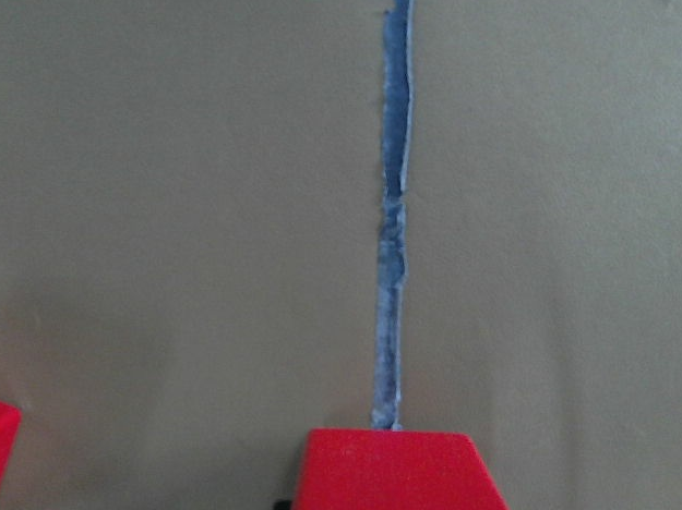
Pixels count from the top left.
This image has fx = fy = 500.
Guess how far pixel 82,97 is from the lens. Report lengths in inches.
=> 6 inches
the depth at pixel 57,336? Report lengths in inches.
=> 6 inches
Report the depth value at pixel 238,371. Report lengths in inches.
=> 6 inches
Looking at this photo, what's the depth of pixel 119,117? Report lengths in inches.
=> 6 inches
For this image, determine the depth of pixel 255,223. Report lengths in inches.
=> 6 inches
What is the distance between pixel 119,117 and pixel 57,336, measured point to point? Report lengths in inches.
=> 3 inches
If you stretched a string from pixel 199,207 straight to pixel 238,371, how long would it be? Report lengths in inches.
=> 2 inches
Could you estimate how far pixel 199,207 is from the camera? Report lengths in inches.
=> 6 inches
